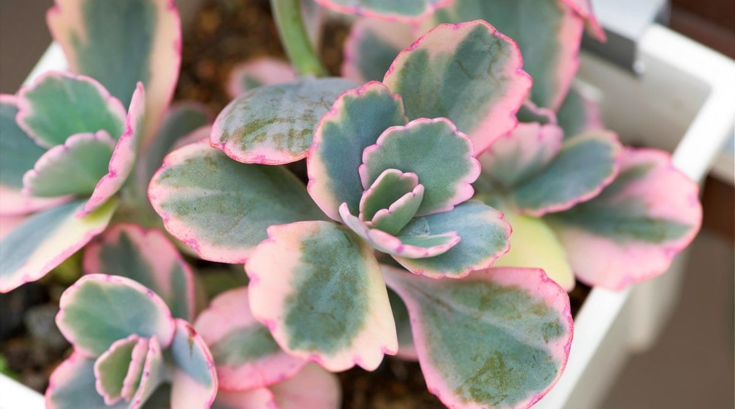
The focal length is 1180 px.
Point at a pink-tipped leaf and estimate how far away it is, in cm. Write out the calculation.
Location: (224, 201)
Endpoints: (147, 191), (323, 216)
Apparent span = sqrt((323 - 147)^2 + (216 - 191)^2) = 178 px
Real span: about 4.7 cm
Depth = focal length * real span / apparent span = 1180 * 4.7 / 178 = 31.2 cm
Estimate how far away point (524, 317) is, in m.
0.315
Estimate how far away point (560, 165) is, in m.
0.360
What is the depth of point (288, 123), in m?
0.307
